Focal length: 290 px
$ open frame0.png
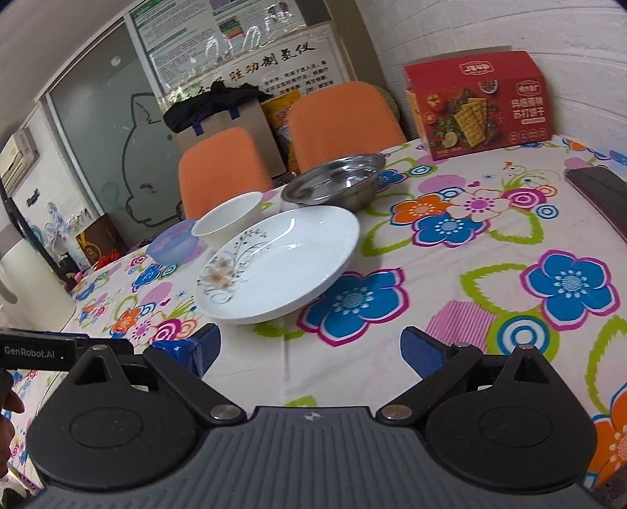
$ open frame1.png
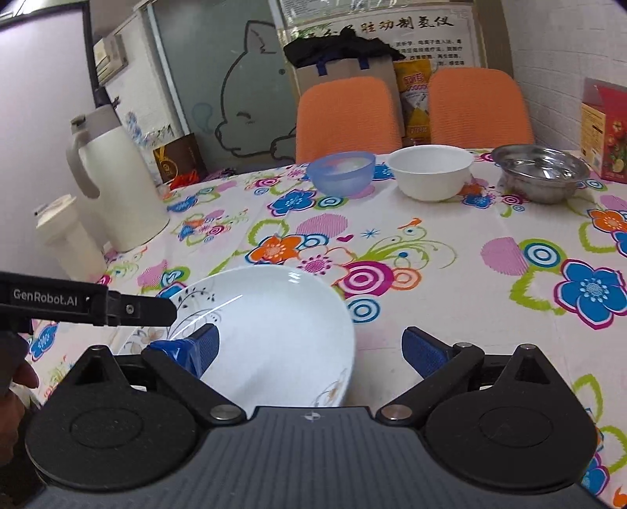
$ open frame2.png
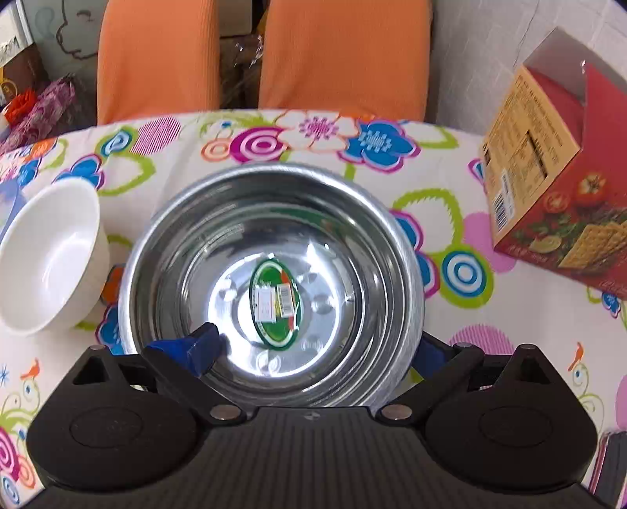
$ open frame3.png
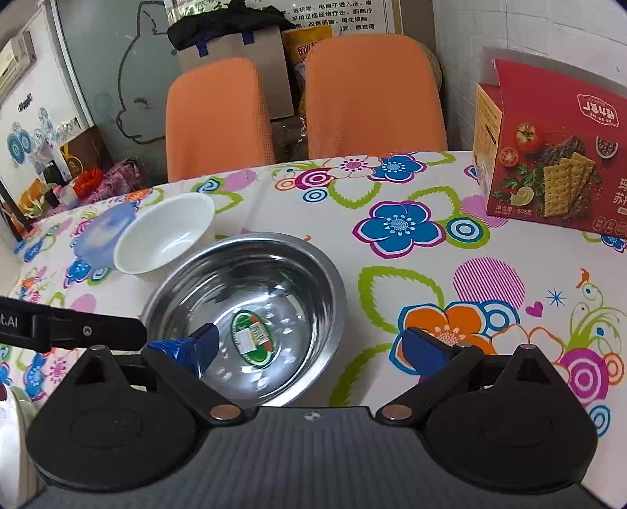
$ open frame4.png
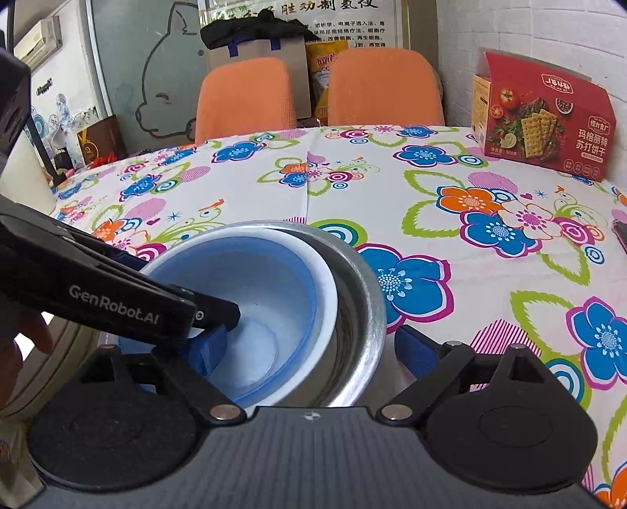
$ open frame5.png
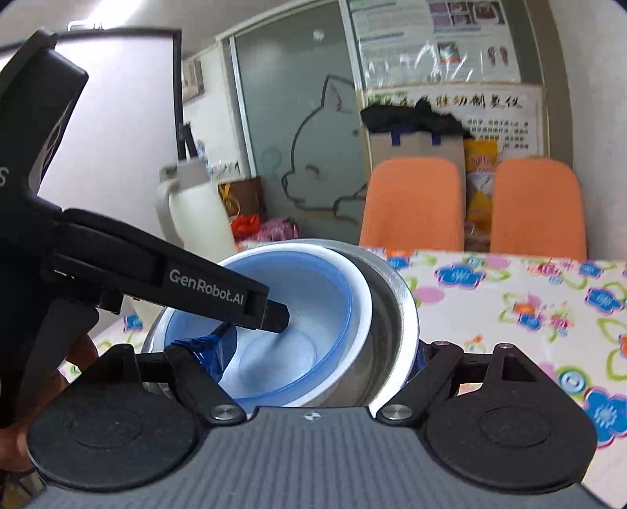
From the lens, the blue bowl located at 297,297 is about 16.7 centimeters away.
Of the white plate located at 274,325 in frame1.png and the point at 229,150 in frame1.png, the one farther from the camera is the point at 229,150 in frame1.png.
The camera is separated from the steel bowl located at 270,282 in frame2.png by 14.5 centimeters.
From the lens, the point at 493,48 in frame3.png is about 20.4 centimeters away.
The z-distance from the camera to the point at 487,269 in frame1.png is 22.5 centimeters.
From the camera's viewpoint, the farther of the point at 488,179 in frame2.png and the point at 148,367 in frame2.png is the point at 488,179 in frame2.png.
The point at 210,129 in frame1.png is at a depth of 161.1 centimeters.
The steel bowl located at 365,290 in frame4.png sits 12.0 centimeters from the camera.
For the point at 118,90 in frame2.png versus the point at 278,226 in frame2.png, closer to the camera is the point at 278,226 in frame2.png.
